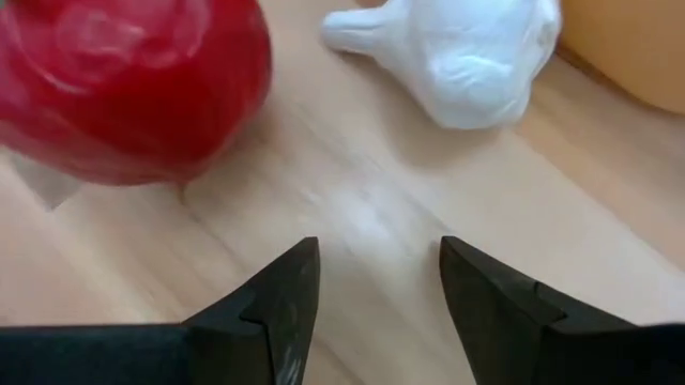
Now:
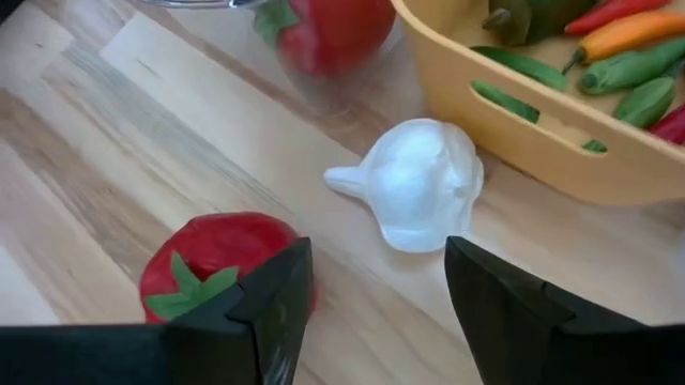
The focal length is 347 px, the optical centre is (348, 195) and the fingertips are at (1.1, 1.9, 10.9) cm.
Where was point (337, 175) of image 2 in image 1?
[348, 19]
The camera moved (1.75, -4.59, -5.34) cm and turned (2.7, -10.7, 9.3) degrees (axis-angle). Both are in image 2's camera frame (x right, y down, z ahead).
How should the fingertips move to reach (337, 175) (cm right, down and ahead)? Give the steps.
Match in image 1: (348, 19)
Lens distortion: small
Corrected for the turn = (348, 19) rotated by (-2.7, 10.7, -9.3) degrees = (385, 35)
Disparity in y = 35 - 175 = -140 px
Pixels from centre = 35 - 195 = -160 px
Depth = (focal length × move down - pixels from centre × move ahead) / disparity = (347 × (-4.59) - (-160) × (-5.34)) / (-140) = (-1592.73 - 854.4) / (-140) = -2447.13 / (-140) = 17.5 cm
Right of the camera = (x - centre x) × depth / focal length = (337 - 348) × 17.5 / 347 = -0.6 cm
Down from the camera = (y - centre y) × depth / focal length = (175 - 195) × 17.5 / 347 = -1.0 cm
From the fingertips = (right, down, depth) - fingertips = (-0.6, -1.0, 17.5) - (1.1, 1.9, 10.9) = (-1.7, -2.9, 6.6) cm
Between the fingers? no
